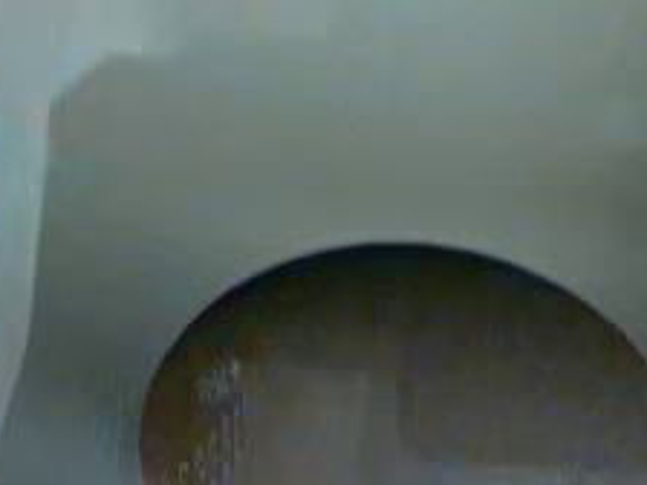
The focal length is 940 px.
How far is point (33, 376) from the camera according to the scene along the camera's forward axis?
0.322 ft

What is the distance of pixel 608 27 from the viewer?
7.8 cm

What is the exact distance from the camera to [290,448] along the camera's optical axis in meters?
0.097

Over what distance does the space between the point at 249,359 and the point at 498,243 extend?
2.7 cm

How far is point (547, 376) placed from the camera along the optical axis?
90 millimetres

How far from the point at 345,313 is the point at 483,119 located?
2.3 cm

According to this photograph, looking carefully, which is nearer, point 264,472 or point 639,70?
point 639,70

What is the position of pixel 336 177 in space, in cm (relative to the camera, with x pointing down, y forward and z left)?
(-0.6, 8.6, -0.1)

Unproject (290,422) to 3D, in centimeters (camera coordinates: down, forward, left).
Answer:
(1.8, 9.6, 0.3)

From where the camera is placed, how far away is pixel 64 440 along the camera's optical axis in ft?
0.330

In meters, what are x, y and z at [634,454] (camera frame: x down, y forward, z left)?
(0.022, 0.092, -0.032)

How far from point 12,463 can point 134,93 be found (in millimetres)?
44

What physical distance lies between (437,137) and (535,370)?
0.084 feet

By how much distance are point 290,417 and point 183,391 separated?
0.011 metres

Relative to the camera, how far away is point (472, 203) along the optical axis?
0.278ft

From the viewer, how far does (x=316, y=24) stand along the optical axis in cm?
8.1

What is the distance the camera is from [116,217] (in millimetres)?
90

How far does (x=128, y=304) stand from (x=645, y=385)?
5.1cm

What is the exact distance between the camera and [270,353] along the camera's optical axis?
0.094 metres
